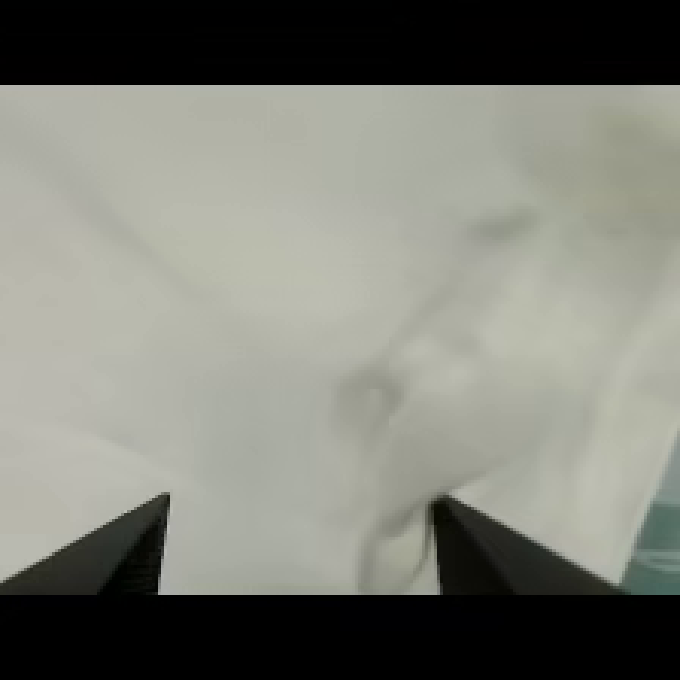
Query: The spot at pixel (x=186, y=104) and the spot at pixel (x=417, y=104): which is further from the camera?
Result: spot at pixel (x=186, y=104)
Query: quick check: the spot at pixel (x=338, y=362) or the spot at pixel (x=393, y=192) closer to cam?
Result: spot at pixel (x=393, y=192)
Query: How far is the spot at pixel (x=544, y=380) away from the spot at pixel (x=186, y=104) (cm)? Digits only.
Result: 12.4
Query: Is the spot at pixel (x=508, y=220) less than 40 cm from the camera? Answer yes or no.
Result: Yes.
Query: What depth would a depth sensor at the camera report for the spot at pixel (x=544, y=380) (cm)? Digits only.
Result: 18.7
